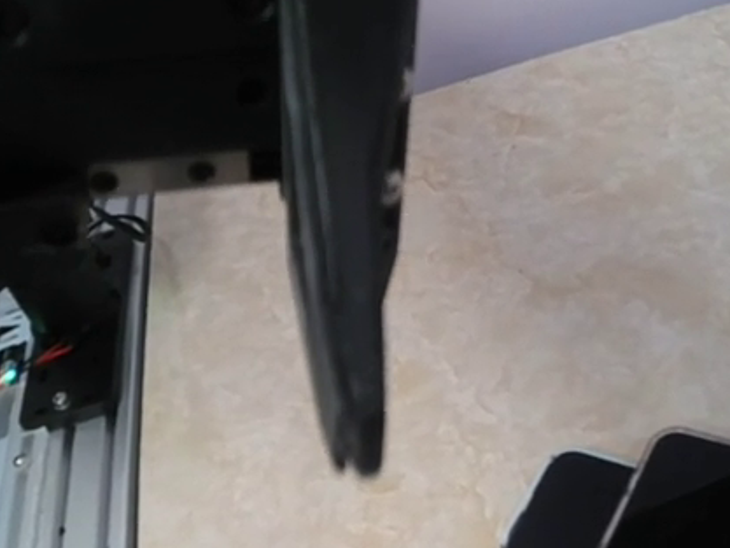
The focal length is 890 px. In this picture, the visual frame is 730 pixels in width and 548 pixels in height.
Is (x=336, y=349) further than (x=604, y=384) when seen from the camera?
No

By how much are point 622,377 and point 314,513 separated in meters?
0.180

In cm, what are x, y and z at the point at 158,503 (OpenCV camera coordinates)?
(-11.8, 13.0, 49.1)

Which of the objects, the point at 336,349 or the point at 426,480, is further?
the point at 426,480

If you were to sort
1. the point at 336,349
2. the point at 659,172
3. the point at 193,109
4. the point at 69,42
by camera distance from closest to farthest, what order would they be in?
the point at 336,349, the point at 69,42, the point at 193,109, the point at 659,172

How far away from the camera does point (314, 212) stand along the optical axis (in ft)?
0.377

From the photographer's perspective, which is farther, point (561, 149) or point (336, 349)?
point (561, 149)

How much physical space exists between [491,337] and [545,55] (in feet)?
1.243

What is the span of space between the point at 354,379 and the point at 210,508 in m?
0.401

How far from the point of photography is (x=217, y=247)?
664 mm

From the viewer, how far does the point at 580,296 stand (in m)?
0.523

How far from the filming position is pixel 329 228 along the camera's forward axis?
112mm

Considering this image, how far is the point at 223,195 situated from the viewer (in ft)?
2.358

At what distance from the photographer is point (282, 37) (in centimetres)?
13.9

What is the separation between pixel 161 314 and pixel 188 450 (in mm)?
137

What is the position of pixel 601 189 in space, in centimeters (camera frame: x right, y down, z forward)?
(16.0, -5.7, 59.2)

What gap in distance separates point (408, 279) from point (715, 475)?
253 millimetres

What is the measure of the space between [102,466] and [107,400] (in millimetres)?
49

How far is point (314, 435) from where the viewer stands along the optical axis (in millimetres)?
498

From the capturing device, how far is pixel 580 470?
41.7 centimetres

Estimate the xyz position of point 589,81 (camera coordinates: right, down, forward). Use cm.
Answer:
(18.0, -15.6, 70.0)

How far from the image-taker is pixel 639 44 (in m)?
0.723

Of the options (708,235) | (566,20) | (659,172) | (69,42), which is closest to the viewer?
(69,42)
